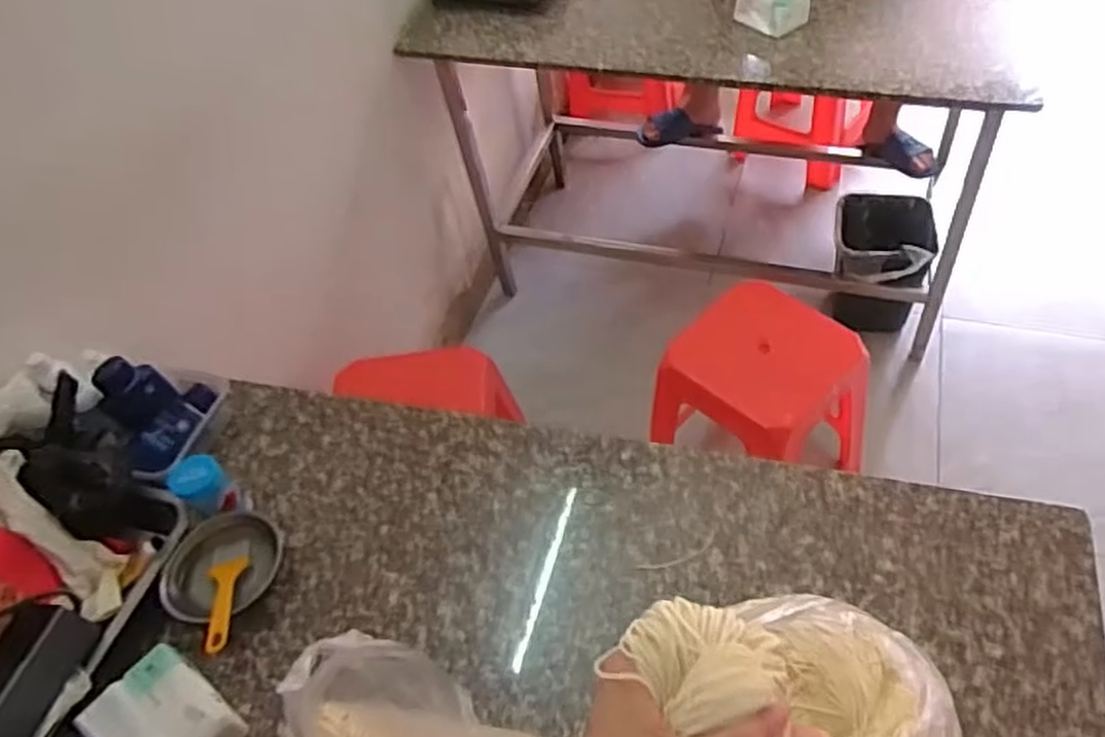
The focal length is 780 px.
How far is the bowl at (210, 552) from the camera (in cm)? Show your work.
Edge pixels: (163, 567), (280, 567)
Actual size ≈ 12.2 cm
Size in pixels = 280 - 163 = 117 px
Distance = focal length * actual size / size in pixels = 780 * 12.2 / 117 = 81.3 cm
